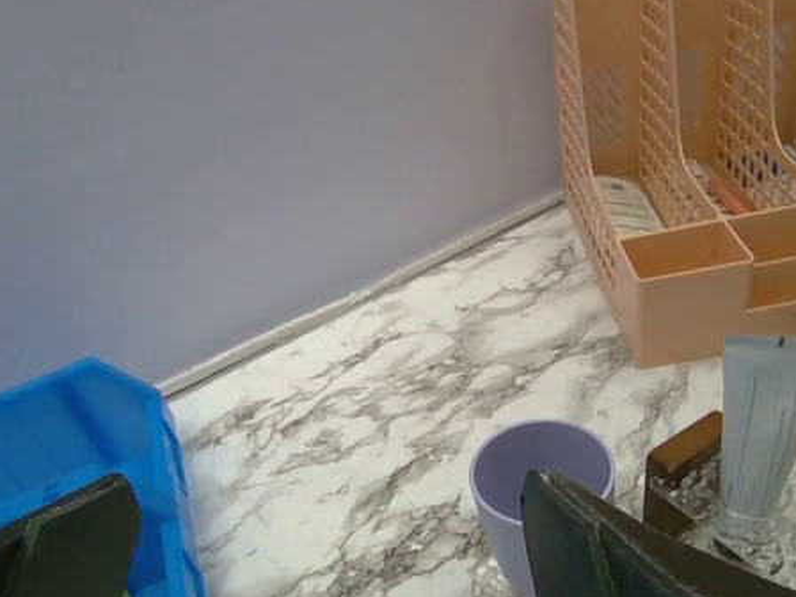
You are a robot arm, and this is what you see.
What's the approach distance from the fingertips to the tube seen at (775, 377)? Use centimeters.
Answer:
Approximately 13.8cm.
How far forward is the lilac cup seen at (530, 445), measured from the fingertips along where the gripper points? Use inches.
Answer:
Approximately 6.4in.
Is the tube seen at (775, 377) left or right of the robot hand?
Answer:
Right.
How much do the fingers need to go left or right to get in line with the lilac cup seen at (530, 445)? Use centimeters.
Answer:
Right by 10.8cm.
